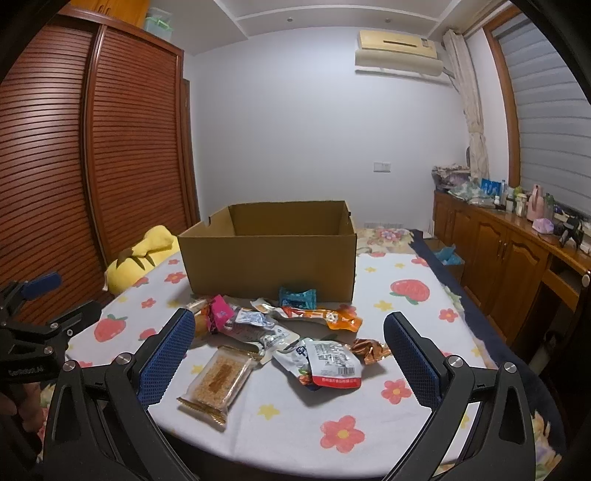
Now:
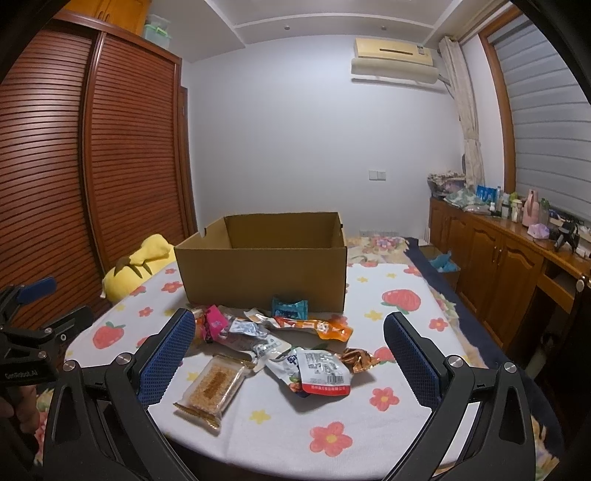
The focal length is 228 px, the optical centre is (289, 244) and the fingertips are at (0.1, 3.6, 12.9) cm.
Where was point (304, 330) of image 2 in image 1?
[312, 321]
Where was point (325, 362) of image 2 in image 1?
[335, 353]
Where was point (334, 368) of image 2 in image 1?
[344, 359]
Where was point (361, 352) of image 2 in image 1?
[372, 342]
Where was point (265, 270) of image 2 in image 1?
[272, 258]
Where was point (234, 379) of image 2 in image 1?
[240, 371]
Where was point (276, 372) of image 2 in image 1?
[285, 364]
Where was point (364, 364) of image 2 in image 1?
[376, 355]
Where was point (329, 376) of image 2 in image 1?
[340, 368]
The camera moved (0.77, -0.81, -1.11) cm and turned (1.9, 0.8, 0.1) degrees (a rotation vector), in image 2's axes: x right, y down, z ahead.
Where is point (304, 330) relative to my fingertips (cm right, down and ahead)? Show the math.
Same point in image 1: (312, 321)
Lens distortion: small
Corrected for the turn = (312, 321) rotated by (-1.9, -0.8, -0.1) degrees = (309, 329)
Disparity in x = 309 - 304 = 5 px, too small to triangulate
Depth by eye ≈ 33.3 cm
Right of the camera ≈ 2.3 cm
Down from the camera ≈ 13.2 cm
Offset = (right, down, depth) - fingertips = (2.3, 13.2, 33.3) - (0.1, 3.6, 12.9) = (2.2, 9.6, 20.4) cm
Is that point where the fingertips would close? no
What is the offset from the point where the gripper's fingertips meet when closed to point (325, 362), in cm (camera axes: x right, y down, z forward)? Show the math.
Same point in image 1: (335, 353)
Lens distortion: too large to triangulate
Depth by eye ≈ 24.8 cm
Right of the camera ≈ 4.3 cm
Down from the camera ≈ 14.3 cm
Offset = (right, down, depth) - fingertips = (4.3, 14.3, 24.8) - (0.1, 3.6, 12.9) = (4.2, 10.7, 11.9) cm
Is that point where the fingertips would close? no
